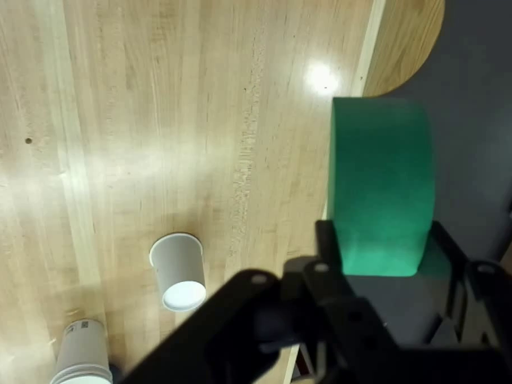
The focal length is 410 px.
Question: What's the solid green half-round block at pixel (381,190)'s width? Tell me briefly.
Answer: roughly 41 mm

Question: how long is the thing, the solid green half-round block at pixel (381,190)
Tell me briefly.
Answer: About 79 mm.

